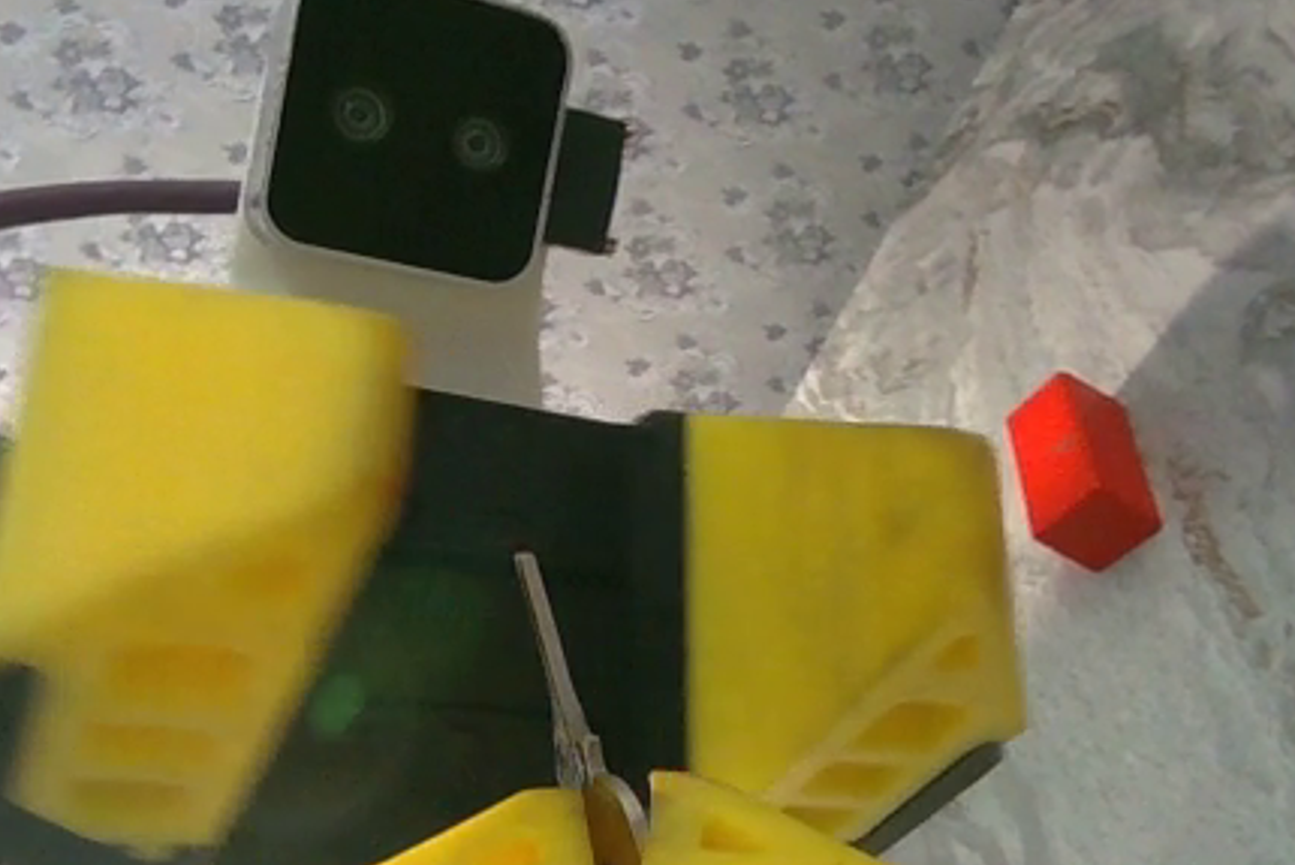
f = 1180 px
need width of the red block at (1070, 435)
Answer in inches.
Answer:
Around 1.6 in.
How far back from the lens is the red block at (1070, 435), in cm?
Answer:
Around 38.6 cm.
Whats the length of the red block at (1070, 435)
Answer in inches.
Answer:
Around 2.6 in.
